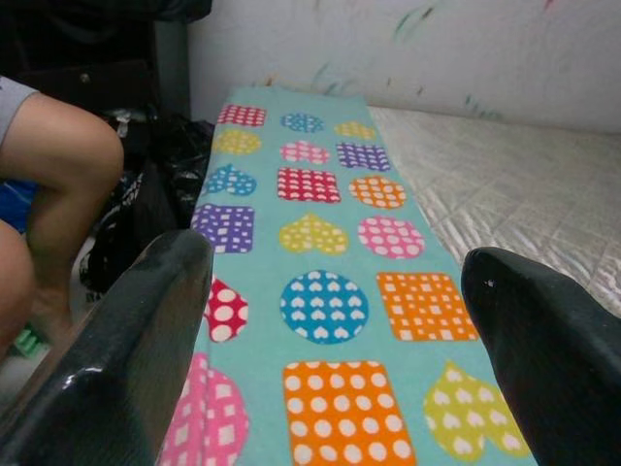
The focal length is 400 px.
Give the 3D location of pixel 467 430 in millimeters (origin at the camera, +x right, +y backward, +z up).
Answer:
(180, -469, -236)

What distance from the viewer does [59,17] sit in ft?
2.82

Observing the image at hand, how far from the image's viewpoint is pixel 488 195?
38.30 inches

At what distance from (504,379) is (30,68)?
117.7cm

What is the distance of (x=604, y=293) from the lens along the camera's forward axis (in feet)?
2.37

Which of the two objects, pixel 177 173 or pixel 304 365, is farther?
pixel 177 173

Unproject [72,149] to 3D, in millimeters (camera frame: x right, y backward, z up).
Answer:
(-392, -639, 131)

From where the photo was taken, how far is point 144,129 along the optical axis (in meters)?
1.04

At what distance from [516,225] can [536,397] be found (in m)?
0.90

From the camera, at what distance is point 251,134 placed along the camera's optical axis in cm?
102.7

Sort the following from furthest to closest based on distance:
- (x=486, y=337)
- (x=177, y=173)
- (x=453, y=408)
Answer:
(x=177, y=173) → (x=453, y=408) → (x=486, y=337)

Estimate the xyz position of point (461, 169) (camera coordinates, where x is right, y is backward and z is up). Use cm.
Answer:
(39.5, -107.4, 16.7)

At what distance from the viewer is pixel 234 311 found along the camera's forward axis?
1.852ft

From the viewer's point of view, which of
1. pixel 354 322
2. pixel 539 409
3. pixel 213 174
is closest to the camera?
pixel 539 409

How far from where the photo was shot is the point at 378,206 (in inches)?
33.45

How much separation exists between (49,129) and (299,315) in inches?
19.13

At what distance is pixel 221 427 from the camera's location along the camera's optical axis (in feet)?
1.41

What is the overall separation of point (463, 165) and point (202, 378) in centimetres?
91.2

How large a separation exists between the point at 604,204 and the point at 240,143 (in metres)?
0.95

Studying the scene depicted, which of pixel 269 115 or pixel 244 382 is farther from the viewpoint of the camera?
pixel 269 115

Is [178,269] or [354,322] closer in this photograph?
[178,269]

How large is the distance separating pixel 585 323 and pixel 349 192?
820mm

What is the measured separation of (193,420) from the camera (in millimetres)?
419
